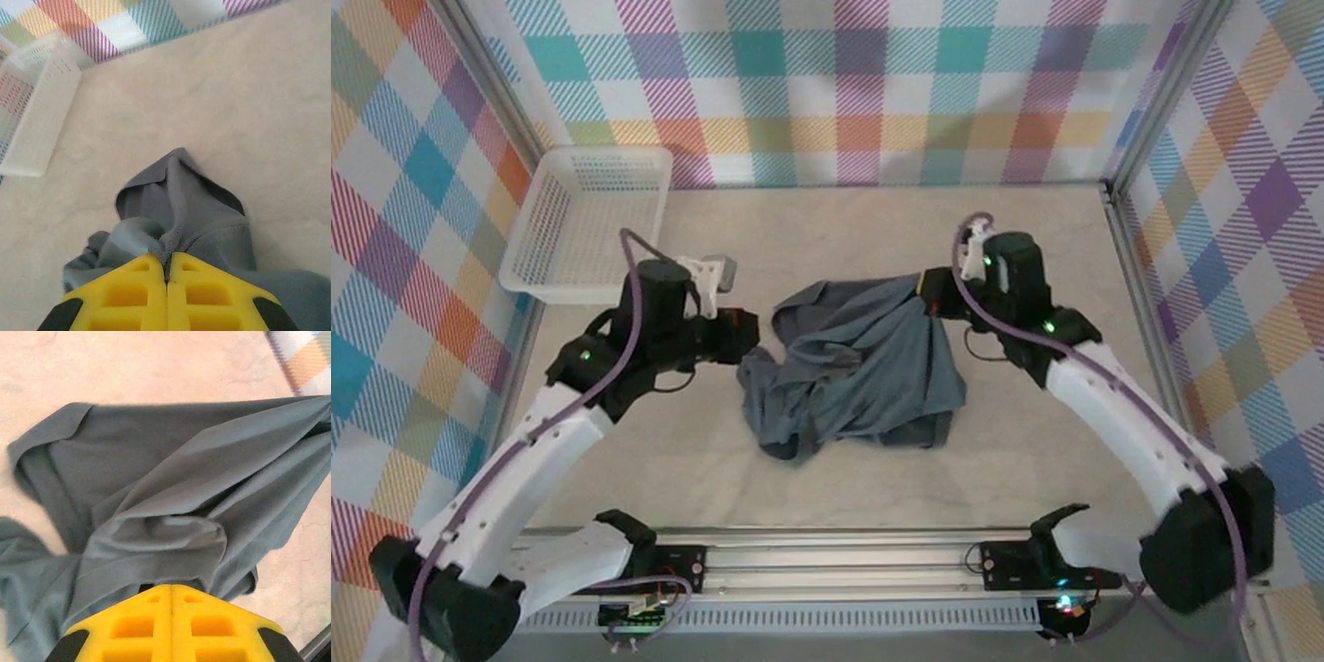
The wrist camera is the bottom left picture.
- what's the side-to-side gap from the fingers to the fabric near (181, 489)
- Should be 1.0 cm to the right.
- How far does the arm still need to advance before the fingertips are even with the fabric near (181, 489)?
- I'd say 15.6 cm.
